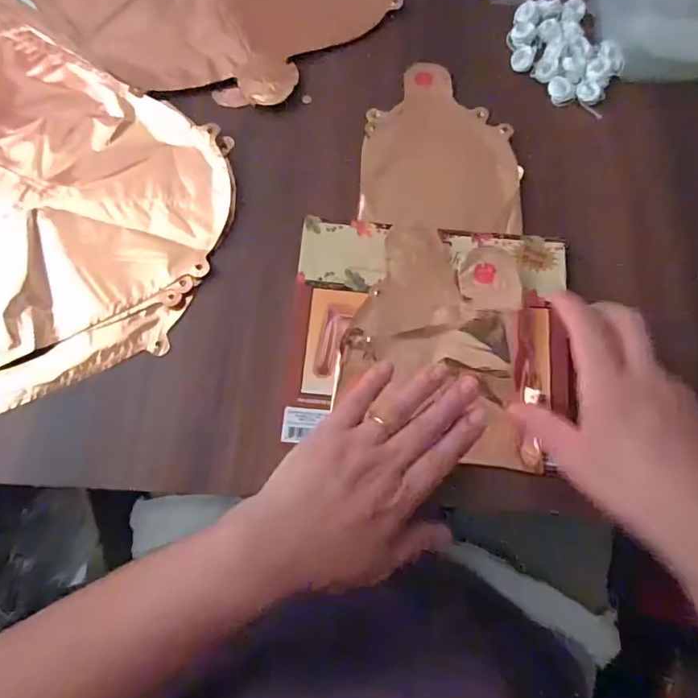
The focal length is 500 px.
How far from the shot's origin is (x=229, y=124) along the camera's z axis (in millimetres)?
386

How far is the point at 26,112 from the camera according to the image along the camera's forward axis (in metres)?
0.389

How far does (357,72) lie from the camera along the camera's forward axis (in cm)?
40.1

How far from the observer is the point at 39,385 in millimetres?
343

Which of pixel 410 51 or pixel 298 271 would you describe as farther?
pixel 410 51

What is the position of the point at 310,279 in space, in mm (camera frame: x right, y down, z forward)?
(-28, -51, 359)

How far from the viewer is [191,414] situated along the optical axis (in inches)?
13.50

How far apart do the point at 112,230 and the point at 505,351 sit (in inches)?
11.71

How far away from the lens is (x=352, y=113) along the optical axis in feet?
1.284

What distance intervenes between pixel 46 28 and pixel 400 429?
1.451 ft

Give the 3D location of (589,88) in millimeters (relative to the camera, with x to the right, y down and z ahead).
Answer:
(200, -215, 389)

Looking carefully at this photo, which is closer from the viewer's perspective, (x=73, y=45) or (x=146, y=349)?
(x=146, y=349)

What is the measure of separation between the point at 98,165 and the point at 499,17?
0.360 m

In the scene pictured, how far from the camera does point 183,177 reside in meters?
0.375

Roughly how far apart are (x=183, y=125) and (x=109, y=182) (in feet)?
0.239

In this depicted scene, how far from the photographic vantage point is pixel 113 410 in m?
0.344

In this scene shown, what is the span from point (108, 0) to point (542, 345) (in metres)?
0.466

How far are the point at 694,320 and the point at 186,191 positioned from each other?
38.2 cm

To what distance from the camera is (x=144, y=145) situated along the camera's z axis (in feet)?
1.251

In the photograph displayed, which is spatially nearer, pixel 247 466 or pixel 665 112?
pixel 247 466

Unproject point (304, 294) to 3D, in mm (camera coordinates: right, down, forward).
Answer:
(-31, -40, 358)
